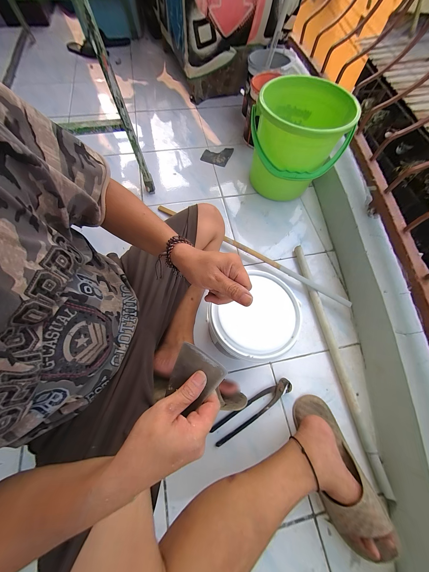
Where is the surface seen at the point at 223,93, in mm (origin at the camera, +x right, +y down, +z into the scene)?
(49, -1004, 945)

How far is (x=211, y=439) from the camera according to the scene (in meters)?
0.416

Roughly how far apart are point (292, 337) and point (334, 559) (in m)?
0.450

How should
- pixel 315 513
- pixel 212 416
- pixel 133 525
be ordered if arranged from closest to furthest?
1. pixel 212 416
2. pixel 133 525
3. pixel 315 513

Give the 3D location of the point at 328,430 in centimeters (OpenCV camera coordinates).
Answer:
(24.0, 30.5, 38.4)

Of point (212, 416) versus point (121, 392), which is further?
point (121, 392)

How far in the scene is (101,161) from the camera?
0.281 m

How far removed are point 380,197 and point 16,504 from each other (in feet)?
2.943

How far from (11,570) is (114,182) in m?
0.468

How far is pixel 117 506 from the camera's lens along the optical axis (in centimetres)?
16.8

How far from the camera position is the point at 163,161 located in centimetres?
79.7

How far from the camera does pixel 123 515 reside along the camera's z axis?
26.4 centimetres

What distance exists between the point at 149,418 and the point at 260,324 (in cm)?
22.6

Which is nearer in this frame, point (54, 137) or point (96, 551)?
point (54, 137)

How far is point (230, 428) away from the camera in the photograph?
42.5 cm

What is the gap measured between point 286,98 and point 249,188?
0.929 feet

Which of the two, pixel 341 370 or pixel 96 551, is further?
pixel 341 370

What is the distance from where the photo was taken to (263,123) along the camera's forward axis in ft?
1.704

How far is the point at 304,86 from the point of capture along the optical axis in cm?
56.6

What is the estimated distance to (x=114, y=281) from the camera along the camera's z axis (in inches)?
13.28

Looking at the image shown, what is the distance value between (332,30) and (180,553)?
1724 mm

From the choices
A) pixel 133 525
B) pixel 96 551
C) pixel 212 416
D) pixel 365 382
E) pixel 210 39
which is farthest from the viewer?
pixel 210 39

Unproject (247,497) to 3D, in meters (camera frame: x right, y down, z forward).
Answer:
(0.054, 0.344, 0.295)
